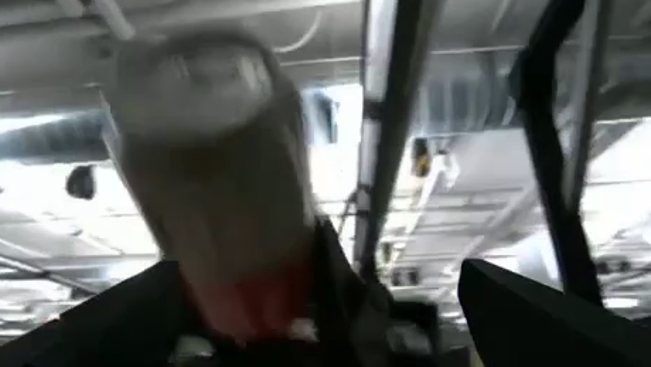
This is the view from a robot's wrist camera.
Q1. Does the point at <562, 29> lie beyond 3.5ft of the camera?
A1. no

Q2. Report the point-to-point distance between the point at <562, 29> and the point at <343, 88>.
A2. The estimated distance from the point at <343, 88> to the point at <562, 29> is 6.0ft.

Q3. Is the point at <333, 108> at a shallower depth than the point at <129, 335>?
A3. no

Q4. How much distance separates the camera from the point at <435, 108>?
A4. The photo places the point at <435, 108> at a depth of 7.8ft.

